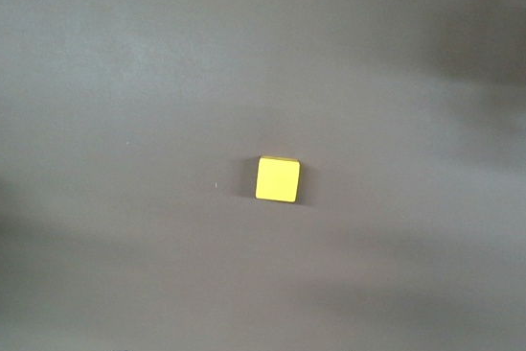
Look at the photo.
Question: Ignore everything else; how wide is the yellow block at x=278, y=172?
Answer: 51 mm

Question: Need depth of the yellow block at x=278, y=172 from the camera.
Answer: 455 mm

